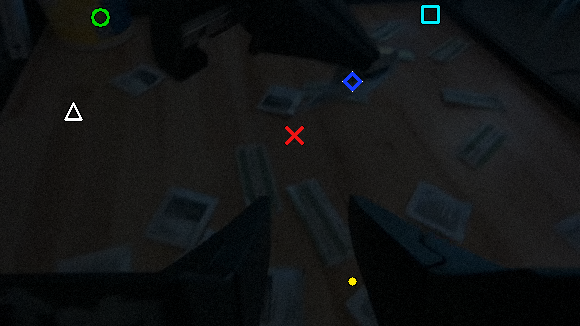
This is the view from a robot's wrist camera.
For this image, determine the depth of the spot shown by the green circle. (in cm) 40.6 centimeters
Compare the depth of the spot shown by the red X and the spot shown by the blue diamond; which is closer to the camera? the spot shown by the blue diamond
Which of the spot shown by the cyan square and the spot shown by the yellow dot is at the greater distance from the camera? the spot shown by the cyan square
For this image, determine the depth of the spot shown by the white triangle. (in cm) 35.6 centimeters
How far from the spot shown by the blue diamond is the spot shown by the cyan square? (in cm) 51.8 centimeters
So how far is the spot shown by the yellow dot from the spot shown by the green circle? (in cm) 46.4 centimeters
